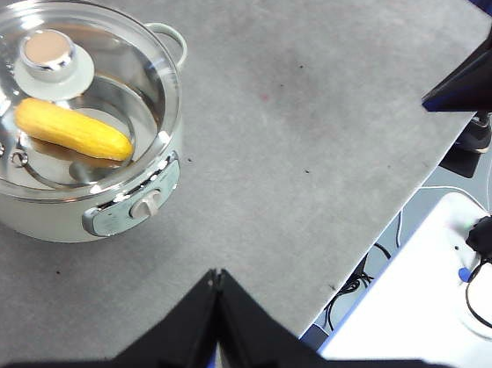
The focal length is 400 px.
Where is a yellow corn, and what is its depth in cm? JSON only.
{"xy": [72, 128], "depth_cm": 43.4}
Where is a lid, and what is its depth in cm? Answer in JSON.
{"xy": [57, 66], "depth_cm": 34.5}
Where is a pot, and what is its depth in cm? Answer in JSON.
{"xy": [52, 215], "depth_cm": 38.1}
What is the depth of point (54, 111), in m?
0.434
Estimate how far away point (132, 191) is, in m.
0.395
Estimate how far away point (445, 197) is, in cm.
58.4
